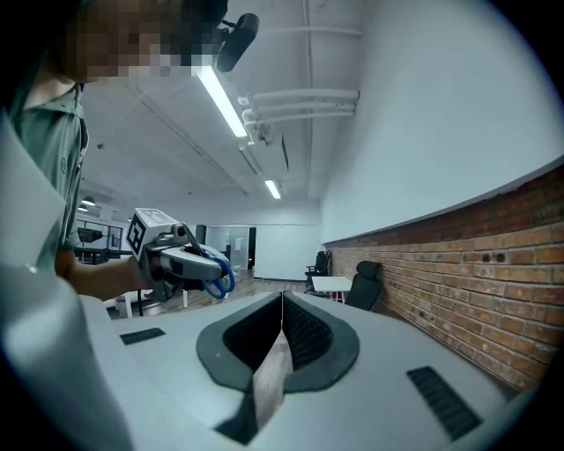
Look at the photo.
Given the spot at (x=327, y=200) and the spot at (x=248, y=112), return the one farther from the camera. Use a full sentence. Comparing how far the spot at (x=327, y=200) and the spot at (x=248, y=112) are from the camera, the farther is the spot at (x=327, y=200).
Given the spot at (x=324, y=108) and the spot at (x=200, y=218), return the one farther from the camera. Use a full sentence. Comparing how far the spot at (x=324, y=108) and the spot at (x=200, y=218) are from the camera, the farther is the spot at (x=200, y=218).
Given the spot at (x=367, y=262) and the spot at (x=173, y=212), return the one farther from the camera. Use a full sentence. Comparing how far the spot at (x=367, y=262) and the spot at (x=173, y=212) are from the camera, the farther is the spot at (x=173, y=212).
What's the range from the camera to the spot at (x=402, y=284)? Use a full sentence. From the lens, the spot at (x=402, y=284) is about 0.7 m away.
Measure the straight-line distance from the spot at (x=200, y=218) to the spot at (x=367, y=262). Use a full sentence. The actual distance between the spot at (x=200, y=218) and the spot at (x=367, y=262) is close to 5.7 m.
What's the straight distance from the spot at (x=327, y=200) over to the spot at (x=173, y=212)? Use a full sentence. Measured point to point, the spot at (x=327, y=200) and the spot at (x=173, y=212) are 6.2 m apart.
